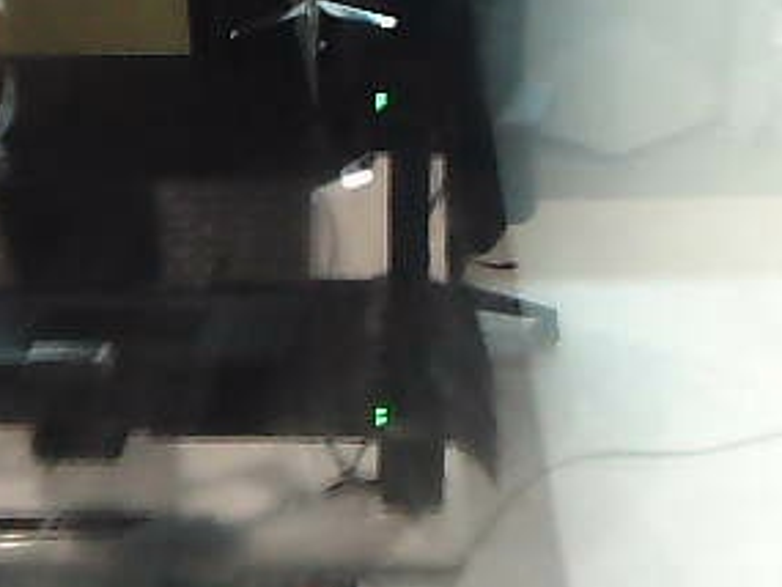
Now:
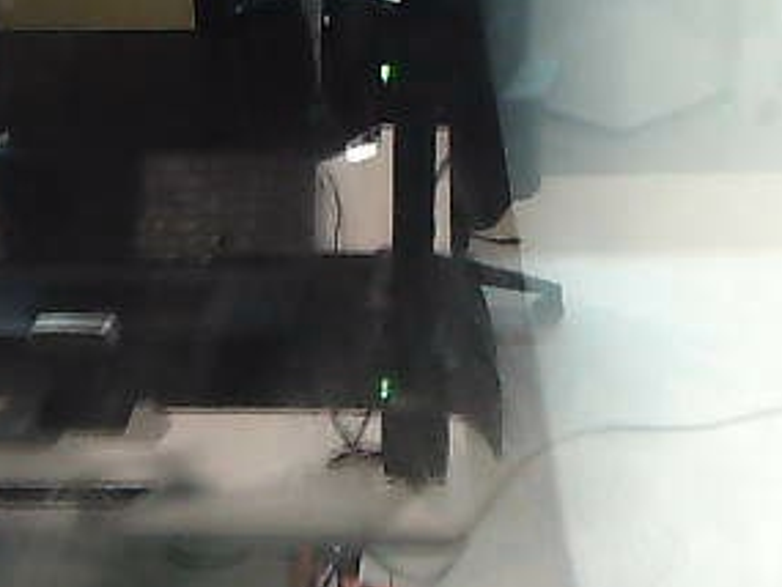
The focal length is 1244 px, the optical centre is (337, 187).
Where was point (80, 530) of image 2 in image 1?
[77, 560]
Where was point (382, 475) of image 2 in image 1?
[379, 503]
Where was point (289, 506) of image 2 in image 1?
[286, 533]
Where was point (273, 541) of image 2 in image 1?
[269, 569]
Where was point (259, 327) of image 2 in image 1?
[255, 353]
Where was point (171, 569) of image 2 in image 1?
out of view
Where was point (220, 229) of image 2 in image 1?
[217, 254]
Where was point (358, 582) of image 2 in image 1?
out of view
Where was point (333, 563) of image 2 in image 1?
out of view
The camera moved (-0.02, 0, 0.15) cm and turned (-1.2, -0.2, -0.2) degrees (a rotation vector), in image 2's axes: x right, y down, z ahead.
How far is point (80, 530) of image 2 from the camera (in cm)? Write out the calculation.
In image 1: (77, 560)
Lens distortion: small
With the camera's turn undone = (77, 560) rotated by (1.2, 0.2, 0.2) degrees = (82, 531)
Parallax in x = 82 - 80 = 2 px, too small to triangulate
Estimated depth ~ 105.9 cm
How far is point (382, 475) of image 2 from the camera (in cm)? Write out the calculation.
In image 1: (379, 503)
Lens distortion: small
With the camera's turn undone = (379, 503) rotated by (1.2, 0.2, 0.2) degrees = (382, 476)
Parallax in y = 476 - 475 = 1 px, too small to triangulate
Estimated depth ~ 111.7 cm
